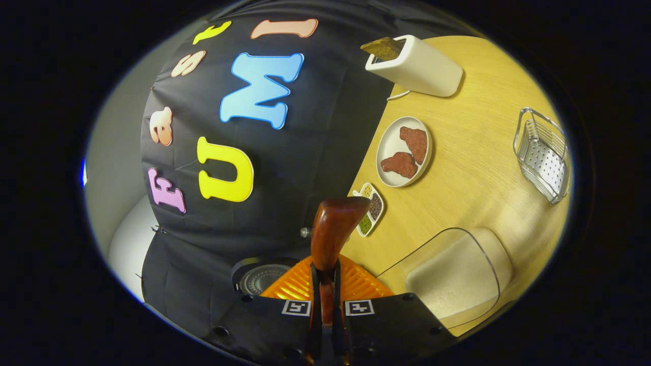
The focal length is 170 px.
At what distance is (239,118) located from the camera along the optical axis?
533 mm

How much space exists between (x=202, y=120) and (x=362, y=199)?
2.609 ft

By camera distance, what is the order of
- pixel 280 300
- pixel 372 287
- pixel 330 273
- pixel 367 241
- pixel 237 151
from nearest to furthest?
pixel 280 300, pixel 372 287, pixel 330 273, pixel 367 241, pixel 237 151

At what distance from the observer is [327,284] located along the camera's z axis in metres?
0.100

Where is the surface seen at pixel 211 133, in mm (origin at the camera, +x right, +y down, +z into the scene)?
(-513, -264, 546)

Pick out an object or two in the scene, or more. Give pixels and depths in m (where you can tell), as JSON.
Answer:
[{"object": "wire chopstick holder", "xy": [541, 155]}, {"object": "bowl", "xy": [335, 223], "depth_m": 0.091}, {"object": "white toaster", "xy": [422, 68]}]

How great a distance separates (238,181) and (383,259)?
0.680m

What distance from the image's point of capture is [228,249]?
0.849m

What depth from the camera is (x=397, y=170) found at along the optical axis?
0.412 metres

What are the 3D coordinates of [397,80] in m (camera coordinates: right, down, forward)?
(0.187, -0.319, 0.311)

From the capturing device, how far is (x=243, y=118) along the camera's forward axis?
536 millimetres

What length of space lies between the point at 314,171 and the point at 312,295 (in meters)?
0.637

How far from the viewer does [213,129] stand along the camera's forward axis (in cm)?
54.0

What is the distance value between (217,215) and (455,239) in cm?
98.7

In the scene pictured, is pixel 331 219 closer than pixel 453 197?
Yes

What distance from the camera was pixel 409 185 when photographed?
38.3cm

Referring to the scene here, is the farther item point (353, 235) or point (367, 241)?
point (353, 235)

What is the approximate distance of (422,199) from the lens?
32.9 cm
